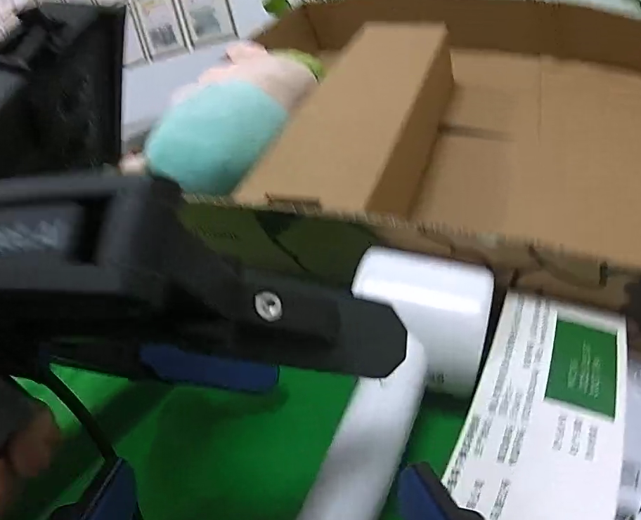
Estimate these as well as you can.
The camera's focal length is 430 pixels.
Which has more distance from the camera: the surface at (6, 422) or the surface at (363, 108)?
Answer:
The surface at (363, 108)
Figure out whether the surface at (419, 504) or the surface at (134, 452) is nearer the camera.
Answer:
The surface at (419, 504)
Find the depth of the surface at (300, 490).
Answer:
About 15.1 cm
Tell me how far into the scene the surface at (178, 435) sits, measured from the camera.
Answer:
About 17.8 cm
Work out how far the surface at (363, 108) is from the surface at (419, 504).
Answer:
About 20.5 cm
